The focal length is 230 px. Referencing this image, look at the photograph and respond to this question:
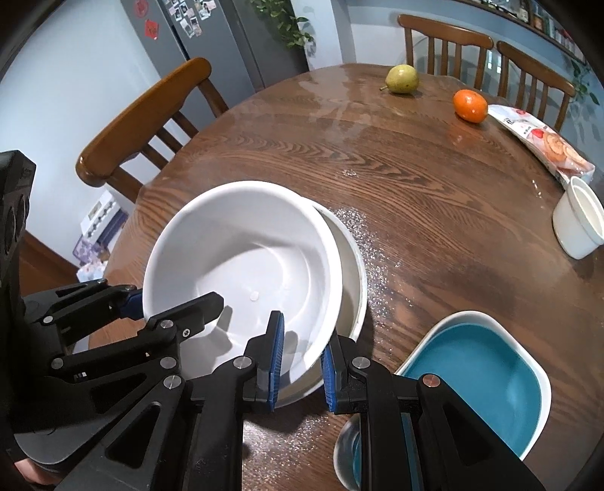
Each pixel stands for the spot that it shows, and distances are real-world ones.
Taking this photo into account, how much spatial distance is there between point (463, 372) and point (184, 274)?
0.204 m

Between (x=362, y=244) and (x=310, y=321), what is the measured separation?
0.094m

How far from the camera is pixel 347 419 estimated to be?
0.132 m

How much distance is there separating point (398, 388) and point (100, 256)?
1761mm

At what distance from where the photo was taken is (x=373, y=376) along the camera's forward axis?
0.228 feet

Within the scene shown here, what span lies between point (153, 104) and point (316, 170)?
419 mm

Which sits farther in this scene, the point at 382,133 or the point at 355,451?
the point at 382,133

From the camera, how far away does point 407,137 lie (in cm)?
24.8

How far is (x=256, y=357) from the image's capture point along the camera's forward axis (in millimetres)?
83

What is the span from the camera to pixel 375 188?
0.217 metres

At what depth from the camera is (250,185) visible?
0.404 feet

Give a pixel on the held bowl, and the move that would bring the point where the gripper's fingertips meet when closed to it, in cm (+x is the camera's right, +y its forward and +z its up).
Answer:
(241, 249), offset (-4.1, 2.8, 4.3)

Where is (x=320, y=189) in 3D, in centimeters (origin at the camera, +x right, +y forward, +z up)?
(2.1, 23.2, 7.1)

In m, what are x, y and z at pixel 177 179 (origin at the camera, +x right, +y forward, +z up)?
(-0.188, 0.310, 0.122)

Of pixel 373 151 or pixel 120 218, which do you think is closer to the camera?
pixel 373 151

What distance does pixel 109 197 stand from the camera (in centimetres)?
105.8

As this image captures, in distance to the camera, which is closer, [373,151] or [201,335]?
[201,335]

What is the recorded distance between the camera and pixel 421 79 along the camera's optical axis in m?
0.337
